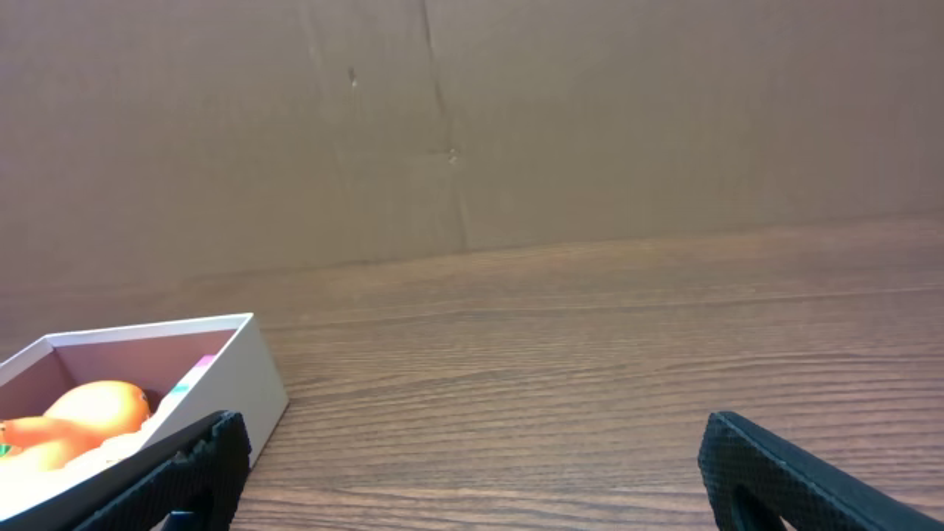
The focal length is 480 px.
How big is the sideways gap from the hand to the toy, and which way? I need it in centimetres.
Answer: 27.7 centimetres to the left, approximately.
